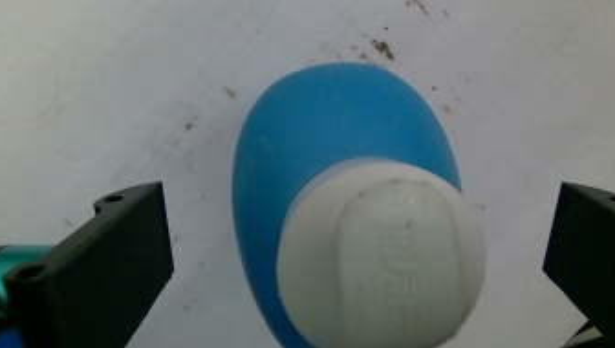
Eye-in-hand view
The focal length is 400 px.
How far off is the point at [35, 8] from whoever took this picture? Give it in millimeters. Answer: 225 mm
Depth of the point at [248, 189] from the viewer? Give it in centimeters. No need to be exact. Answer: 8 cm
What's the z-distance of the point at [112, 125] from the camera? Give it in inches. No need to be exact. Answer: 9 in
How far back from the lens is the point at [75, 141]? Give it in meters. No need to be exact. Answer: 0.24 m
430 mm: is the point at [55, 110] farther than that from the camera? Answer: Nope
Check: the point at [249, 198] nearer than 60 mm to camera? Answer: Nope
